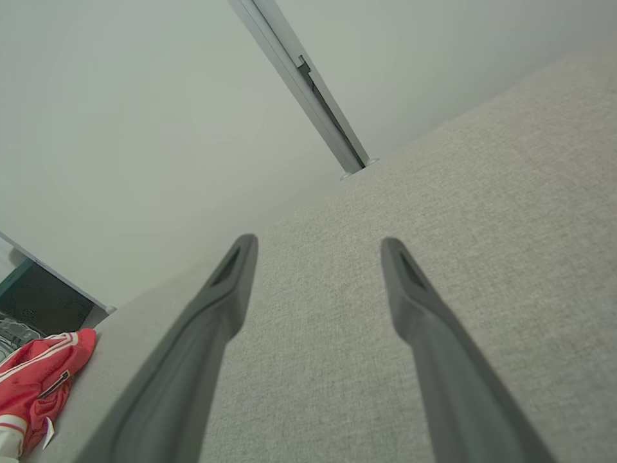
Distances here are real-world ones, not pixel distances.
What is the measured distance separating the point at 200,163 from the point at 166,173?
96mm

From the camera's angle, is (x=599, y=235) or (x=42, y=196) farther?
(x=42, y=196)

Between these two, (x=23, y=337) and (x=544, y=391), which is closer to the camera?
(x=544, y=391)

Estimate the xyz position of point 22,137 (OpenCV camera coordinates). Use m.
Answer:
(-0.698, -0.229, 0.770)

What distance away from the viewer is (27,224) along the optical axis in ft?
3.09

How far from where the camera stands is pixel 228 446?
0.694 feet

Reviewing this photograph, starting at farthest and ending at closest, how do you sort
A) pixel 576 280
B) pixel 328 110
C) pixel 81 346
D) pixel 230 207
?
pixel 230 207
pixel 328 110
pixel 81 346
pixel 576 280

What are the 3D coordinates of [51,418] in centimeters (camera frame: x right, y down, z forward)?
(-32.6, 23.7, 39.7)

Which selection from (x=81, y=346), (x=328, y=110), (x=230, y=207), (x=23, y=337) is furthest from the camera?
(x=23, y=337)

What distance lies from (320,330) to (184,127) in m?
0.63

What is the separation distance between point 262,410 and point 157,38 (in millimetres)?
685

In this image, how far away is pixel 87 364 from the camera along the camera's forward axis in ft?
1.59

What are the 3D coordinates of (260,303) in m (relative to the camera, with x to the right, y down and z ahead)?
(-0.046, 0.069, 0.306)

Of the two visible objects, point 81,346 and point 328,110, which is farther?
point 328,110

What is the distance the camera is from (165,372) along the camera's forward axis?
63 millimetres

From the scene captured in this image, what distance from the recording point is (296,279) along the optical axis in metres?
0.30

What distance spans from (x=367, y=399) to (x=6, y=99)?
0.99m

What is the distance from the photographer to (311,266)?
299 mm

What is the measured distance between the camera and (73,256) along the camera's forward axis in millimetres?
998

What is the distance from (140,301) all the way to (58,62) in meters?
0.54

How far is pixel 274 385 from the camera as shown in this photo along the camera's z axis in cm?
22.4

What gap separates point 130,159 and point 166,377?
83.9 cm

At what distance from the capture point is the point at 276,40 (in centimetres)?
59.2
